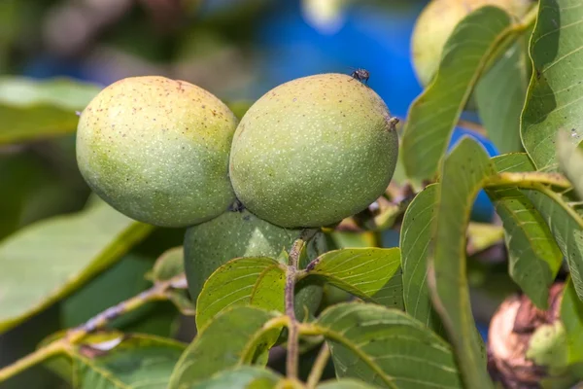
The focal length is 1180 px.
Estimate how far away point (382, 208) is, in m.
0.397
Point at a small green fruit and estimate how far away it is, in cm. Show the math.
Position in the image: (313, 152)
Opposite edges: (235, 189), (389, 115)
Apparent size = sqrt((389 - 235)^2 + (189 - 115)^2) = 171 px
Real size ≈ 4.9 cm
Depth = focal length * real size / apparent size = 1180 * 4.9 / 171 = 33.8 cm
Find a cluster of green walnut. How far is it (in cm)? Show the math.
Position in the image: (237, 163)
Opposite edges: (80, 163), (394, 163)
Apparent size = 394 - 80 = 314 px
Real size ≈ 9.3 cm
Depth = focal length * real size / apparent size = 1180 * 9.3 / 314 = 34.9 cm
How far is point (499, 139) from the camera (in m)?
0.443
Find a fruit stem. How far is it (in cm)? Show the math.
Position in the image: (291, 305)
Opposite edges: (289, 377), (304, 229)
Apparent size = sqrt((304 - 289)^2 + (377 - 229)^2) = 149 px
Real size ≈ 4.0 cm
Depth = focal length * real size / apparent size = 1180 * 4.0 / 149 = 31.7 cm
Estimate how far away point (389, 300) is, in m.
0.345
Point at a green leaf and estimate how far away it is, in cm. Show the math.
Position in the image: (454, 255)
Opposite edges: (462, 138), (467, 385)
Apparent size = sqrt((467 - 462)^2 + (385 - 138)^2) = 247 px
Real size ≈ 6.1 cm
Depth = focal length * real size / apparent size = 1180 * 6.1 / 247 = 29.1 cm
